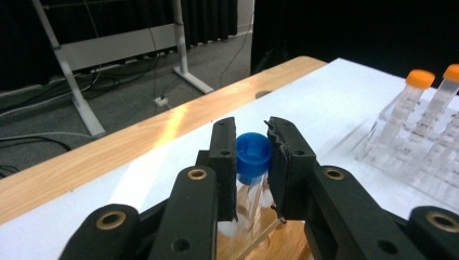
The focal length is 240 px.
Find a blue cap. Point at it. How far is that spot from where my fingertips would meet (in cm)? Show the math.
Where the fingertips would meet: at (249, 146), depth ≈ 11.4 cm
Blue cap: at (253, 164), depth ≈ 8.9 cm
Forward = object depth − fingertip depth = 8.9 − 11.4 = -2.5 cm
Right of the fingertips ≈ 0.0 cm
Down from the fingertips ≈ 0.5 cm
Total distance = √(forward² + right² + down²) = √((-2.5)² + 0.0² + 0.5²) = 2.5 cm
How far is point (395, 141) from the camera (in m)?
0.266
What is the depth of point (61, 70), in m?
1.717
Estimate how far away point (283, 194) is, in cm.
8.0
